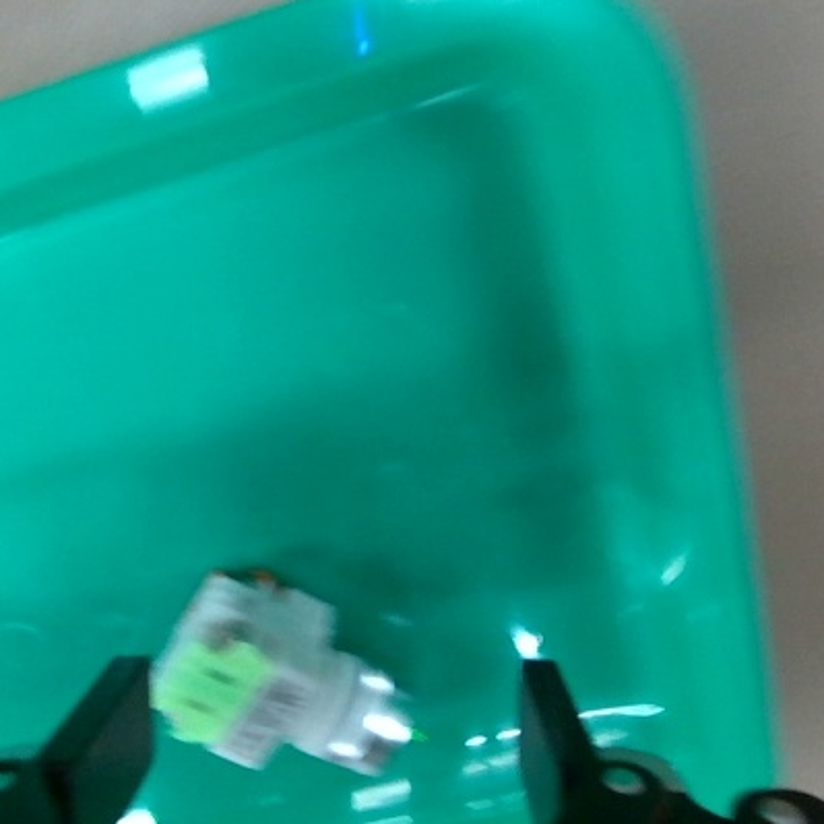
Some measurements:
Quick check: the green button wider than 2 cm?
yep
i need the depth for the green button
about 21 cm
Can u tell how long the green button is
about 7 cm
